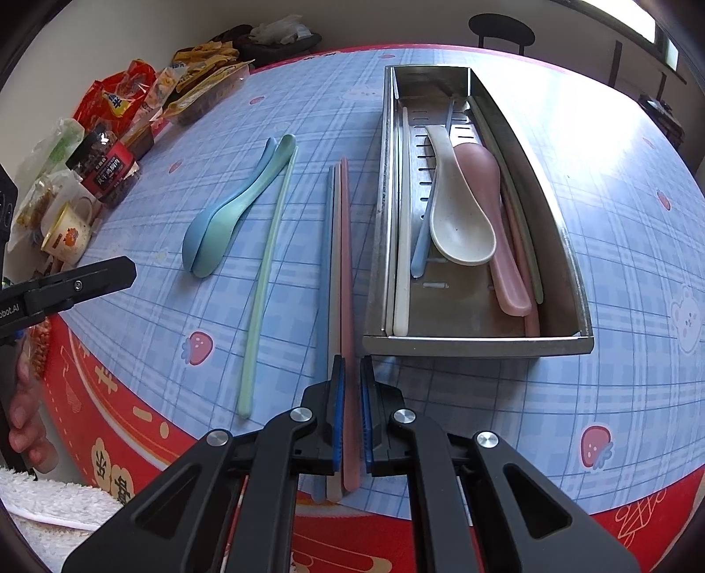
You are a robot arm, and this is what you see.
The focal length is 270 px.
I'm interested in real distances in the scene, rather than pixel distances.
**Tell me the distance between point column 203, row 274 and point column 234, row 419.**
Somewhere around 0.108m.

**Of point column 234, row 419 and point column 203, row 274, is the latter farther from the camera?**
Yes.

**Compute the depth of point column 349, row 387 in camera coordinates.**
0.128m.

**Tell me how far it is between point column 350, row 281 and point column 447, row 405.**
Approximately 0.085m.

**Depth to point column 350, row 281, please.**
0.155m from the camera.

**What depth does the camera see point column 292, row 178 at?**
Somewhere near 0.210m.

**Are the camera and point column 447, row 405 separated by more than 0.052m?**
Yes.

